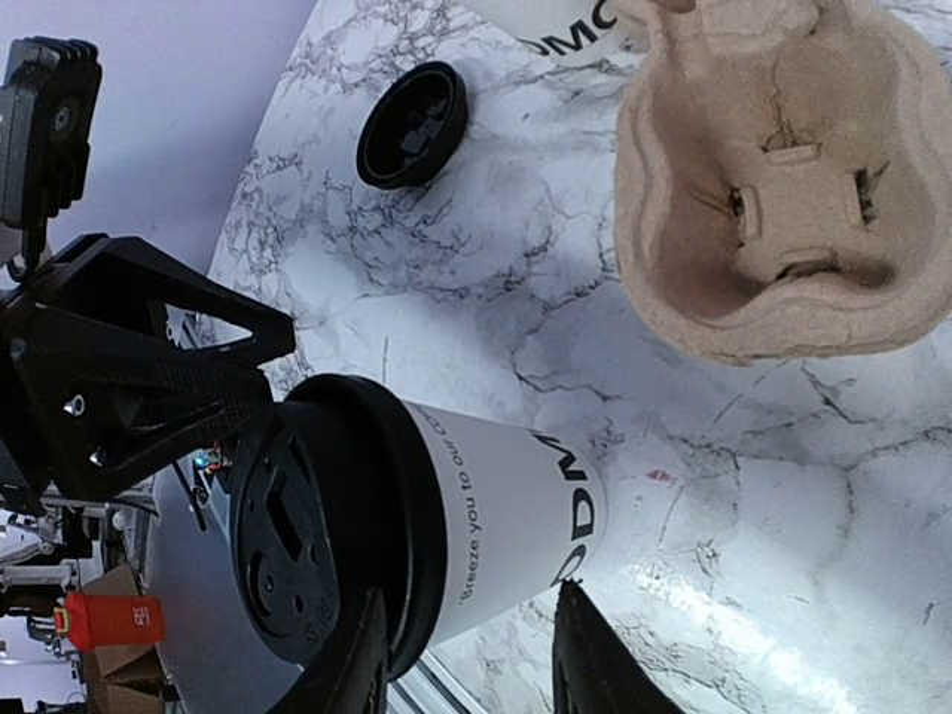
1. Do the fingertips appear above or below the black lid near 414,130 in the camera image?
Below.
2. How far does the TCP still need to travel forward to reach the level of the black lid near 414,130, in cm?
28.1
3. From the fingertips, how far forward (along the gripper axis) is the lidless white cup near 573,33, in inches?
7.2
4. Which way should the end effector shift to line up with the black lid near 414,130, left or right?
left
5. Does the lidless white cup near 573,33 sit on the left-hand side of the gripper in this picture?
No.
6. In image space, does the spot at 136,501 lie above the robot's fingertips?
Yes.
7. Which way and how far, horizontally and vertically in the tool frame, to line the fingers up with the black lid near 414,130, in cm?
left: 3.2 and up: 8.1
